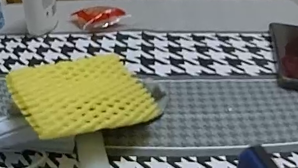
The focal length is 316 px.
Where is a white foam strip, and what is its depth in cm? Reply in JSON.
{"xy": [96, 167], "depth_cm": 22.8}
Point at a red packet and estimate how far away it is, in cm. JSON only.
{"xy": [98, 17], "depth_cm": 46.5}
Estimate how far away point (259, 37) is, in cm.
42.0
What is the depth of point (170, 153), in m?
0.25
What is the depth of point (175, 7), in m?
0.55
